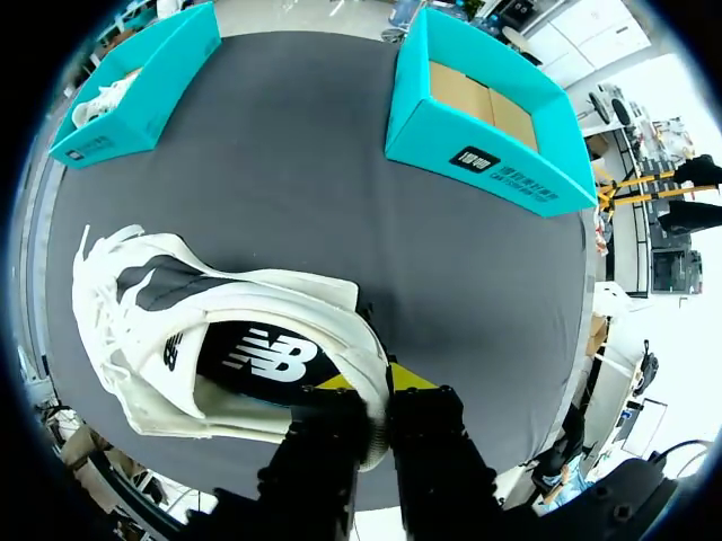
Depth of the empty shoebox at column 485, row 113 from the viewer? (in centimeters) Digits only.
36.3
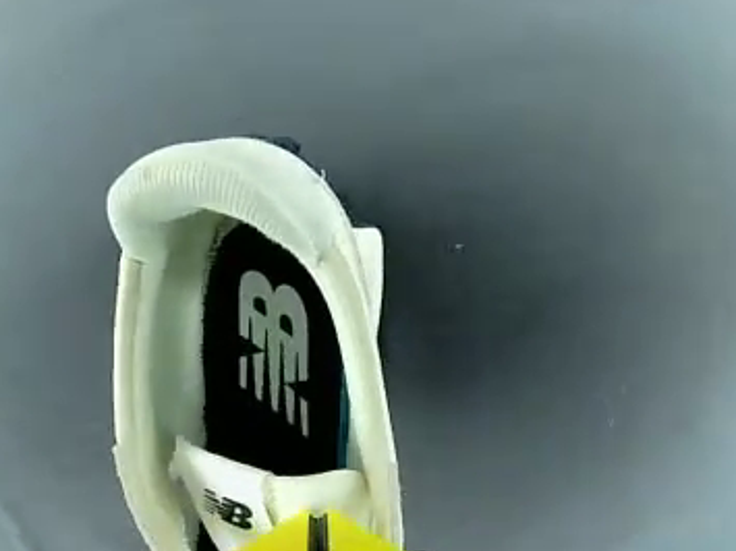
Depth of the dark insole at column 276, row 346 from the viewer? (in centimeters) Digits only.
15.1
